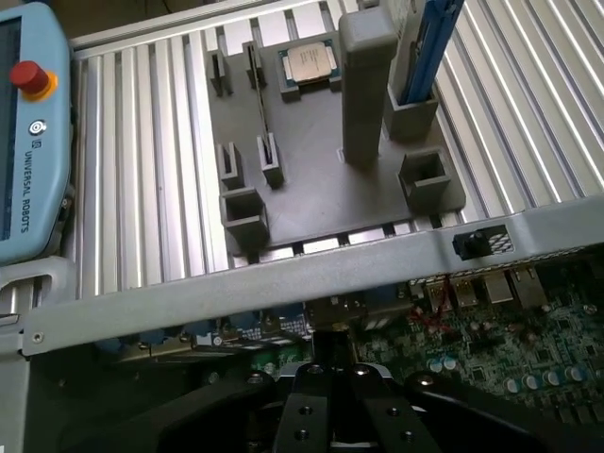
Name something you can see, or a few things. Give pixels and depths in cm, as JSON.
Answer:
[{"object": "teach pendant", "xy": [28, 132], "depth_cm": 34.0}]

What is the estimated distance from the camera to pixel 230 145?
32.4 cm

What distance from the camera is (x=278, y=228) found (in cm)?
32.1

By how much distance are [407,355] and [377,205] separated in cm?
12.5

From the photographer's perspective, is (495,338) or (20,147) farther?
(20,147)

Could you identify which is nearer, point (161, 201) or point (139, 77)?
point (161, 201)

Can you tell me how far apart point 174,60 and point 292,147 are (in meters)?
0.182

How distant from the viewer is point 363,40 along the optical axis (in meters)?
0.200

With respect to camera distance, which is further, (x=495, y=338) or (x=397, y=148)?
(x=397, y=148)

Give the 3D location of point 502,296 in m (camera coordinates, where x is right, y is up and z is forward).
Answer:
(0.131, -0.043, 0.239)

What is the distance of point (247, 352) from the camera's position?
0.272 m

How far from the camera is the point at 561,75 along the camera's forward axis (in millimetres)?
348

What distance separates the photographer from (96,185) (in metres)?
0.359

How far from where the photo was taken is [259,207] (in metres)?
0.310

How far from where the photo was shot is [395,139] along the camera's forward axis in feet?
1.105

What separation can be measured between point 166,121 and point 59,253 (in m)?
0.162

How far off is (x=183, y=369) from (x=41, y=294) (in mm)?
165

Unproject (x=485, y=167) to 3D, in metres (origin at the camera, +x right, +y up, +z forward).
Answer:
(0.162, 0.056, 0.325)
